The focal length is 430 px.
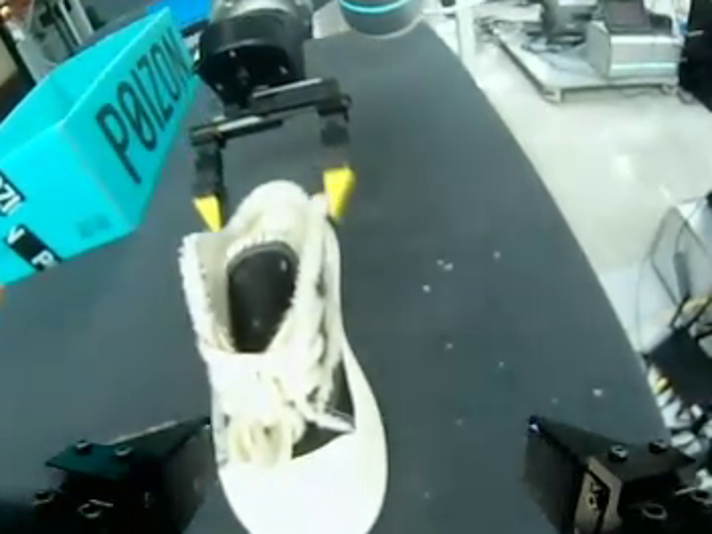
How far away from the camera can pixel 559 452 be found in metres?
0.084

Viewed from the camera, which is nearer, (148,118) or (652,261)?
(148,118)

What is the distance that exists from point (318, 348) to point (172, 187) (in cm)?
36.1

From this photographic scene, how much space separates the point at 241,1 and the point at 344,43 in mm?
371

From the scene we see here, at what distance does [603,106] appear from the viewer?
5.057 ft

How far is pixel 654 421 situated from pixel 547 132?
60.77 inches

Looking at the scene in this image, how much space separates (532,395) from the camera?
23.4 centimetres

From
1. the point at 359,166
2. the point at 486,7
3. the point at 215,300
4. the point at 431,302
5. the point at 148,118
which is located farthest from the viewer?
the point at 486,7

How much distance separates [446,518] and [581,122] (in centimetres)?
171.5

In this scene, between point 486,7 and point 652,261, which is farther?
point 486,7

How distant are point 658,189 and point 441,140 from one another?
1.252m

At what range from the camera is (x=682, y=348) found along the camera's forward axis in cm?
76.7

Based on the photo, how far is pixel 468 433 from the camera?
0.754ft

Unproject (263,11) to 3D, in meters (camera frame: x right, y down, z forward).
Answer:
(-0.075, -0.207, 0.296)

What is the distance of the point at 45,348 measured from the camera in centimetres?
36.1

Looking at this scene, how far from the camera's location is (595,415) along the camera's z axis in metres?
0.215

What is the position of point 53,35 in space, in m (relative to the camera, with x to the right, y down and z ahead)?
(-2.406, -1.845, 2.381)

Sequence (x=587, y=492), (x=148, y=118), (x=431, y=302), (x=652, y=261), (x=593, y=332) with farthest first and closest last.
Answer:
(x=652, y=261) → (x=148, y=118) → (x=431, y=302) → (x=593, y=332) → (x=587, y=492)

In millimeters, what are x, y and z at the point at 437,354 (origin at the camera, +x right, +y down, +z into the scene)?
(52, 56, 267)

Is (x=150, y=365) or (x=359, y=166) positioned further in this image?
(x=359, y=166)

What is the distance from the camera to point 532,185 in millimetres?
342

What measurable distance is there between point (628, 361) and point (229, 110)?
35.3 cm

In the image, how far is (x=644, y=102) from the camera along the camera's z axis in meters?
1.516
